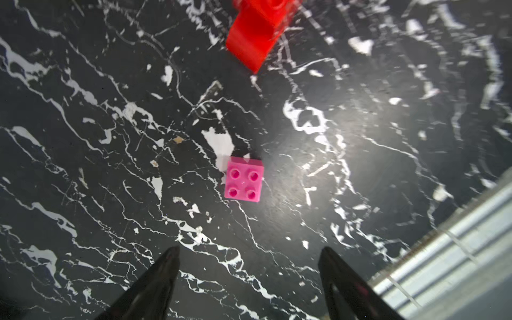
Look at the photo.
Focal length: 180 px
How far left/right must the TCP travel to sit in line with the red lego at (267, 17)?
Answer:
0.4 in to the right to line up with the red lego at (267, 17).
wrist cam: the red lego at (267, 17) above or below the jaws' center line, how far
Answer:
Looks like 4.2 in up.
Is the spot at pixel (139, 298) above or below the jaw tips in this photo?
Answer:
In the photo, the spot at pixel (139, 298) is below the jaw tips.
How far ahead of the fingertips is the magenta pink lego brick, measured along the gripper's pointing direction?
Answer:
About 2.8 in, forward only.
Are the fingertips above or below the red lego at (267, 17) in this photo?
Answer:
In the photo, the fingertips are below the red lego at (267, 17).
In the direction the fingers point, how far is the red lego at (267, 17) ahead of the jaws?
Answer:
About 2.1 in, forward only.
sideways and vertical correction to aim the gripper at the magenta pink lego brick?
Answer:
0.2 in to the left and 0.2 in up, then it's aligned.
